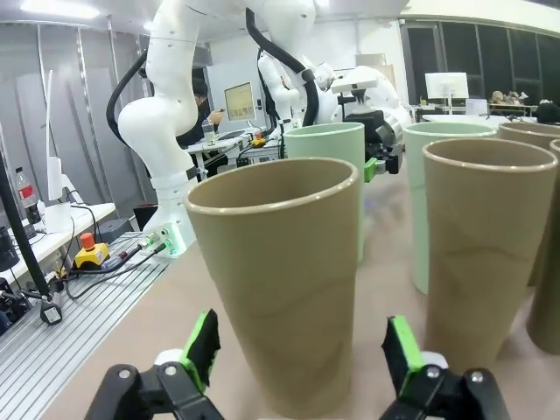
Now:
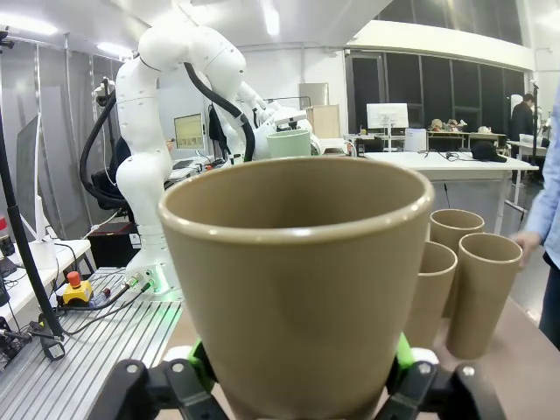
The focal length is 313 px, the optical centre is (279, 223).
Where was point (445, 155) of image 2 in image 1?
[508, 117]
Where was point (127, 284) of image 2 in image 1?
[139, 245]
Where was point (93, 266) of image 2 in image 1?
hidden
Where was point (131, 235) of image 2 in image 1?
hidden
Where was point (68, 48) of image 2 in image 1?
[112, 29]
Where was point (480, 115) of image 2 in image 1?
[541, 87]
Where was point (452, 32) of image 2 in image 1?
[507, 1]
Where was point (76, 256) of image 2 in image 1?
[96, 219]
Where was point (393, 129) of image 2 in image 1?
[453, 100]
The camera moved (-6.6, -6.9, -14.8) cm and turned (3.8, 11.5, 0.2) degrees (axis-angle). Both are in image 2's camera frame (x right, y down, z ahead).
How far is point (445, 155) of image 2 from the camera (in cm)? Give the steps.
In image 1: (508, 117)
Lens distortion: too large to triangulate
Depth by eye ≈ 206.0 cm
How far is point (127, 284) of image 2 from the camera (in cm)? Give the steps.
In image 1: (139, 245)
Lens distortion: too large to triangulate
Depth by eye ≈ 79.5 cm
